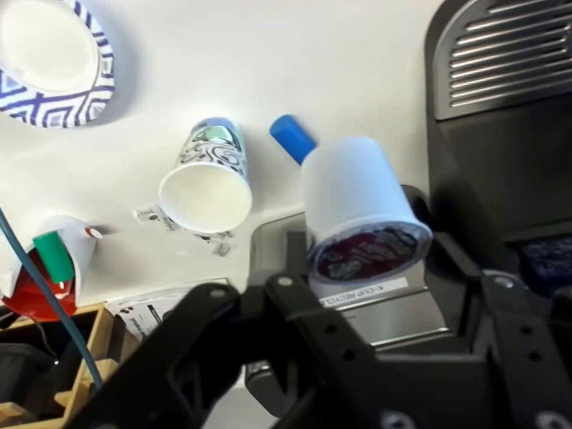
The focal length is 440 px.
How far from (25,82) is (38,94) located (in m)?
0.017

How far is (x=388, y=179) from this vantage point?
6.27 inches

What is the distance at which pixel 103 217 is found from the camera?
0.582m

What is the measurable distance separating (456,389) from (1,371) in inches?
31.63

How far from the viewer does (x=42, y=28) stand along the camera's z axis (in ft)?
1.371

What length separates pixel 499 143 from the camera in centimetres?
40.8

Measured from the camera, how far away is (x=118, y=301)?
0.704 metres

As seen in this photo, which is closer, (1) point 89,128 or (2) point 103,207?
(1) point 89,128

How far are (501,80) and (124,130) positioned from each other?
0.397m

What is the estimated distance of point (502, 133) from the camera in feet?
1.366

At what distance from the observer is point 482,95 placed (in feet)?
1.405

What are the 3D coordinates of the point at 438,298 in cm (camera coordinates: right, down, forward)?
(5.4, 2.9, 15.3)

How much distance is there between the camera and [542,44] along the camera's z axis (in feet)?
1.317

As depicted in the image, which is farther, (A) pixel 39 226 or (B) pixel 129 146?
(A) pixel 39 226

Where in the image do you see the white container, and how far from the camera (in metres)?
(355, 179), 0.156 metres

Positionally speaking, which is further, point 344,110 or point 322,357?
point 344,110

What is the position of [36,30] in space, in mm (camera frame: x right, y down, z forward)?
(-238, -176, 418)

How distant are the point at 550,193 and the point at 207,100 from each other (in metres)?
0.336
